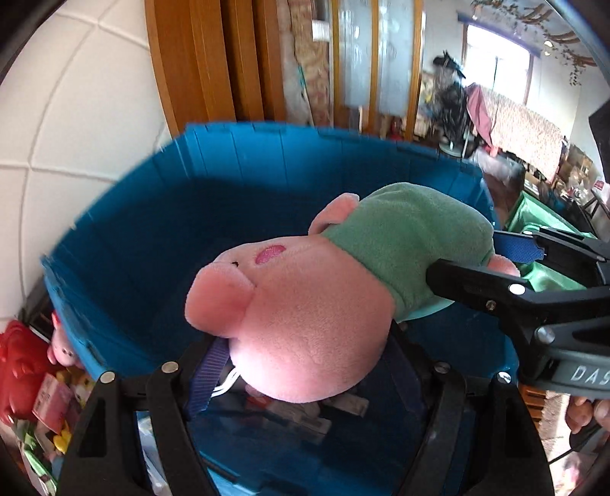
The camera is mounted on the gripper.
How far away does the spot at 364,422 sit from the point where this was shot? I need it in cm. approx. 28.9 cm
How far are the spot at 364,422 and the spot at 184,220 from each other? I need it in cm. approx. 51.7 cm
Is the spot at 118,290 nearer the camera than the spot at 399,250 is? nope
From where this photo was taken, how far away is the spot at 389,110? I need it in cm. approx. 99.7 cm
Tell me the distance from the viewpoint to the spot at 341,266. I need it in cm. approx. 9.7 cm
